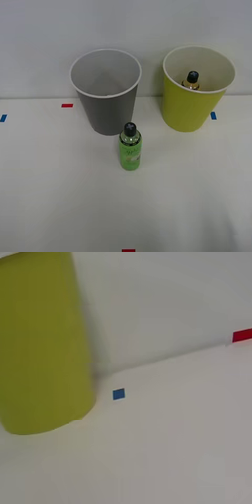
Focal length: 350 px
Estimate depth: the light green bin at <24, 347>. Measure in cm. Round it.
43 cm

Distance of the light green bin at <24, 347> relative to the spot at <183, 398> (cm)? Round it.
22 cm

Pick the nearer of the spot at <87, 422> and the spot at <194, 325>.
The spot at <87, 422>

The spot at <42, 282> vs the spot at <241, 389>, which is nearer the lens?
The spot at <42, 282>

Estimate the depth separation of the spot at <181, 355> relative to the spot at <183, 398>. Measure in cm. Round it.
17 cm

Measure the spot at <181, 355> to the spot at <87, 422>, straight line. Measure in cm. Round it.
25 cm

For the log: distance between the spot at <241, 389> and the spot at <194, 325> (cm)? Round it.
19 cm

